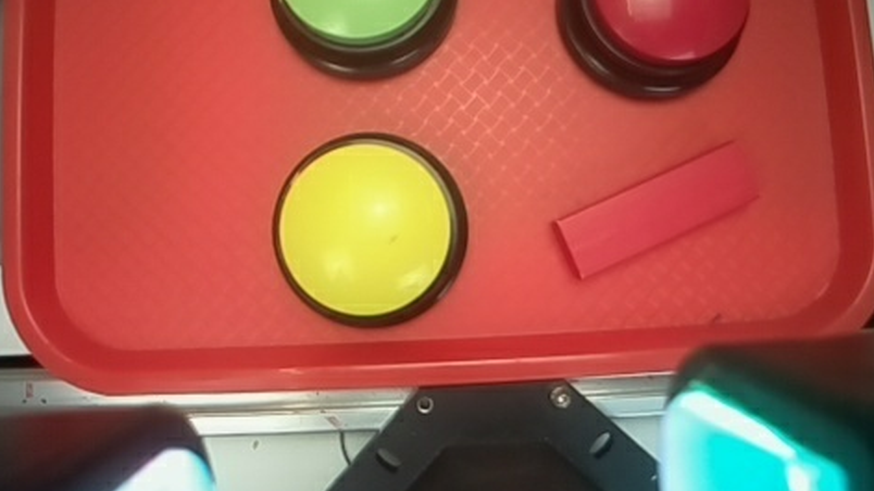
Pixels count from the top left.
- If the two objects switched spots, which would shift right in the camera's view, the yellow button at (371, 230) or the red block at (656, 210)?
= the yellow button
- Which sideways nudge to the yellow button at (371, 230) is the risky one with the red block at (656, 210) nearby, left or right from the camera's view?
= right
